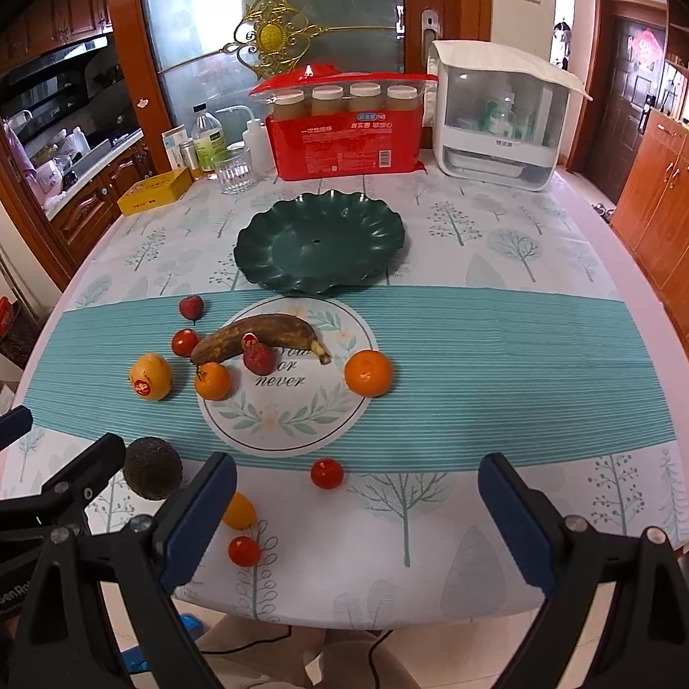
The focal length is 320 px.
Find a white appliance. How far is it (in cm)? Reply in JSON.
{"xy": [519, 132], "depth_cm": 44.3}
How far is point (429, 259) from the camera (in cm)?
42.7
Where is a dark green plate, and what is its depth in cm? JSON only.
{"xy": [313, 243], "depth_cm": 44.6}
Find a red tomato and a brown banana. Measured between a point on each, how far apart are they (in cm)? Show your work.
Red tomato: pixel (328, 475), depth ≈ 26.1 cm
Brown banana: pixel (286, 331), depth ≈ 33.6 cm
Difference across the image ≈ 13.7 cm
Depth difference = 33.6 - 26.1 = 7.5 cm
Straight-line distance = sqrt(difference across the image^2 + depth difference^2) = sqrt(13.7^2 + 7.5^2) = 15.6 cm
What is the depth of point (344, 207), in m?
0.484
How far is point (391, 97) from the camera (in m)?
0.432
